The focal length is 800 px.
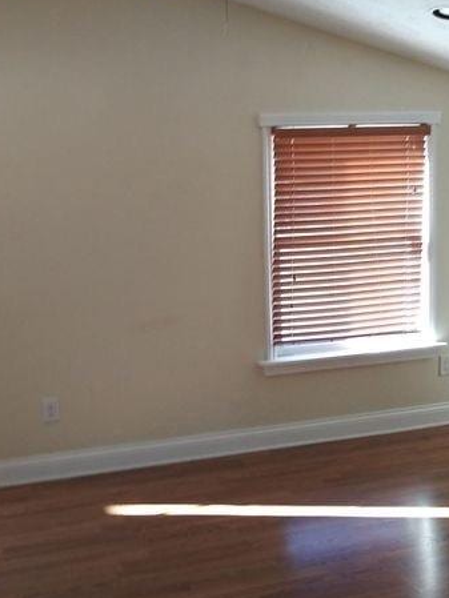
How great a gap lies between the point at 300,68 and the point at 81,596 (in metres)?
3.09

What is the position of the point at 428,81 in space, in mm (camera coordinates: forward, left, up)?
(4962, -1239, 1325)

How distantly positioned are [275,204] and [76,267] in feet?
3.99

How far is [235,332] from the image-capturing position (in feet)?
15.2

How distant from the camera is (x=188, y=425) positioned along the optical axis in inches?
180

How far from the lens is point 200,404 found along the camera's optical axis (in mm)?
4597

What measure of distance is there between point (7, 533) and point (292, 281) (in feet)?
7.02

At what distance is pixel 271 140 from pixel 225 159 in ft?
1.00

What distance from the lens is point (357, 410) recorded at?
16.4 ft

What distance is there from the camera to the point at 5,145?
13.3ft

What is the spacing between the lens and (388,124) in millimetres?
4889

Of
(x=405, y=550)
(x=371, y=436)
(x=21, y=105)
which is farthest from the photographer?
(x=371, y=436)

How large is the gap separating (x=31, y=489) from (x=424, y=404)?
2.51 meters

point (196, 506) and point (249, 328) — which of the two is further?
point (249, 328)

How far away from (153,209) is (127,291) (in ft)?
1.54

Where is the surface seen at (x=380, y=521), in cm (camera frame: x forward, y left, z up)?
(374, -71, -101)

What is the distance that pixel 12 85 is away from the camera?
4046 mm

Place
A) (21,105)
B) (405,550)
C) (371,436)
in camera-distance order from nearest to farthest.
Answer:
(405,550) → (21,105) → (371,436)

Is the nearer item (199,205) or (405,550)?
(405,550)

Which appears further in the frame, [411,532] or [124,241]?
[124,241]

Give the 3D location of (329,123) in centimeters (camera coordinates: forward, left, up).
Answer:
(473, -61, 103)

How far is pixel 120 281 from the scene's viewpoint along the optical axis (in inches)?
172

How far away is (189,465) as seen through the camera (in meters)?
4.49
